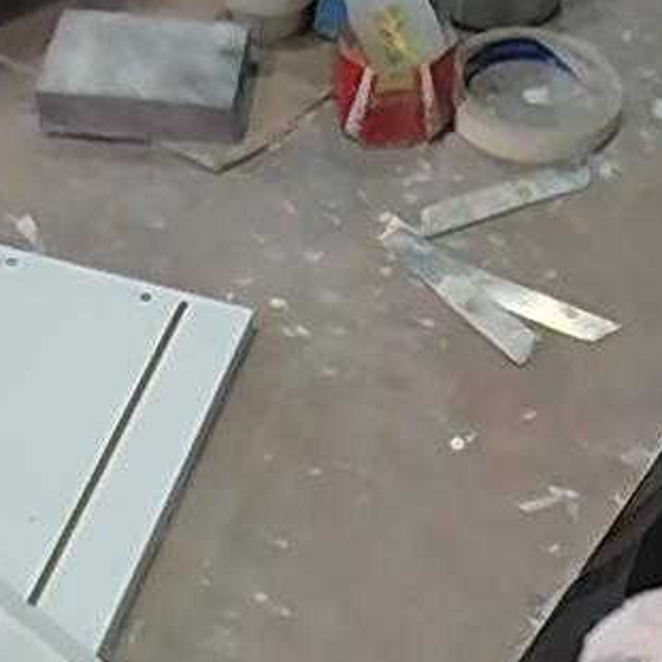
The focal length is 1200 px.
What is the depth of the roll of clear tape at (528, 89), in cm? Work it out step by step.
Endpoints: (455, 96), (623, 96)
Real size: about 8.8 cm
Size in pixels = 623 - 455 = 168 px
Depth = focal length * real size / size in pixels = 1200 * 8.8 / 168 = 62.9 cm
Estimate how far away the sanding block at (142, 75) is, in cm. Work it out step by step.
Endpoints: (39, 70), (246, 87)
Real size: about 10.5 cm
Size in pixels = sqrt((246 - 39)^2 + (87 - 70)^2) = 208 px
Depth = focal length * real size / size in pixels = 1200 * 10.5 / 208 = 60.6 cm
